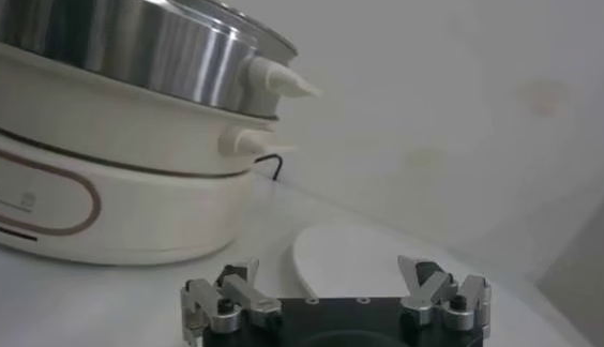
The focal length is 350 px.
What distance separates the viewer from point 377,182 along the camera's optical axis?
26.83 inches

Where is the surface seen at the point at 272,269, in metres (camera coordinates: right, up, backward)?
(-0.031, -0.102, -0.374)

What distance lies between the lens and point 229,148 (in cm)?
29.7

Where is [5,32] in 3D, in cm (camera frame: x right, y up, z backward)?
(-18.5, 8.8, -22.8)

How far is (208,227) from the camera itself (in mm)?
324

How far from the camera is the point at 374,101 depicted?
2.185 ft

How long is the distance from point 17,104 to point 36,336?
0.148m

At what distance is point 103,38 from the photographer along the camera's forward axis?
9.02 inches

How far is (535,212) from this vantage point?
61.9 cm

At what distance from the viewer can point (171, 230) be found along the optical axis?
293 millimetres

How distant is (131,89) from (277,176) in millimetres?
494

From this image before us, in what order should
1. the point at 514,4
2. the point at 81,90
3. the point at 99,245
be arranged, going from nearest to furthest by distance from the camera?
the point at 81,90
the point at 99,245
the point at 514,4

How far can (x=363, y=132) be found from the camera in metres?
0.677

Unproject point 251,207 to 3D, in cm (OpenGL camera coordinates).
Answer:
(-7.7, -5.1, -53.6)

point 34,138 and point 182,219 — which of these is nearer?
point 34,138

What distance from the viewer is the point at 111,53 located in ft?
0.762

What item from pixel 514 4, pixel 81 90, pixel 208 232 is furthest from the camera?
pixel 514 4

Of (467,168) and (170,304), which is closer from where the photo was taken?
(170,304)

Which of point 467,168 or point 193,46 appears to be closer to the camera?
point 193,46

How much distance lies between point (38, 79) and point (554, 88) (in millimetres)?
703

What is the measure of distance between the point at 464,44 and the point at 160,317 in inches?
24.58

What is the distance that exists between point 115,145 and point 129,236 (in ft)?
0.232

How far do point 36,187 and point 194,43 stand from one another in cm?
14.6
